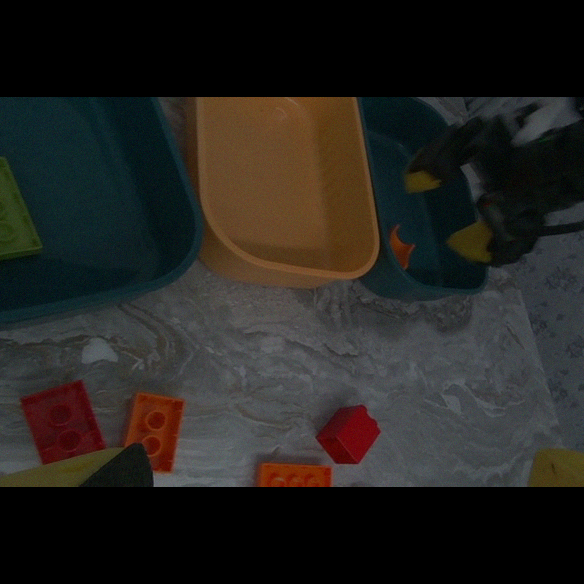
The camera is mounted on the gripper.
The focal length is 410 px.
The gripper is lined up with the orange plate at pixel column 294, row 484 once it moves 3.1 centimeters left and 18.5 centimeters down.
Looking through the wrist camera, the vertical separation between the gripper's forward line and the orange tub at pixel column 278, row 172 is 2.8 centimeters up.
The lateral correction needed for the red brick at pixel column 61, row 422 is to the left.
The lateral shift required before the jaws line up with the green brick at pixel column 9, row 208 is 20.6 centimeters left.
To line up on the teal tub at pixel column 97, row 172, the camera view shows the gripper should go up.
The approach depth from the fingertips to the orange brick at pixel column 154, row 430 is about 13.4 centimeters.
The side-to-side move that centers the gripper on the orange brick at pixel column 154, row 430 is 11.6 centimeters left.
